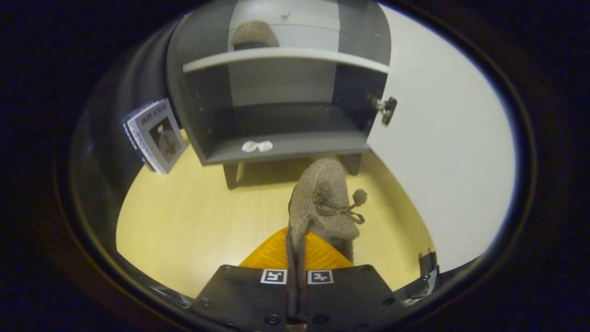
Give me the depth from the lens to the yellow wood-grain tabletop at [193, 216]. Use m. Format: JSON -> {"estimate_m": 0.263}
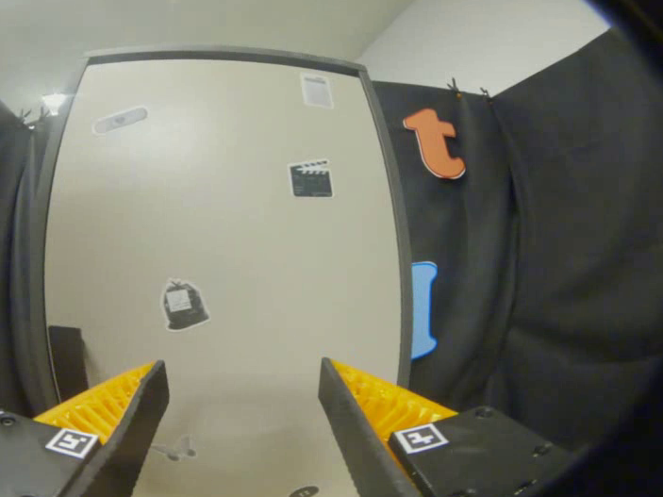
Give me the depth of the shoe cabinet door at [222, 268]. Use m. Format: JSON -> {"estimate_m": 0.248}
